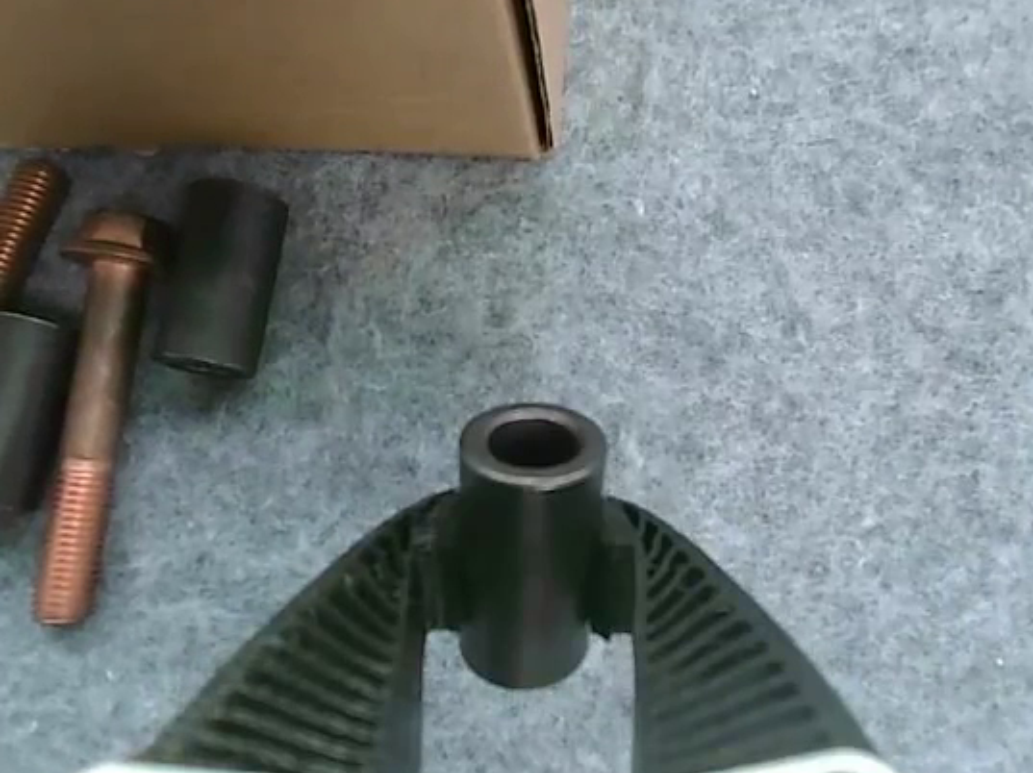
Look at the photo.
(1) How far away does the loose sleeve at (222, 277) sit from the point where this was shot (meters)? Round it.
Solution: approximately 0.16m
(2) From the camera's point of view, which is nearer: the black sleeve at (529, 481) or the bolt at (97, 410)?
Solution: the black sleeve
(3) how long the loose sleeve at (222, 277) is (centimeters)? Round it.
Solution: approximately 4cm
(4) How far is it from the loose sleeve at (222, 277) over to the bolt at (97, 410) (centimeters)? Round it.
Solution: approximately 3cm
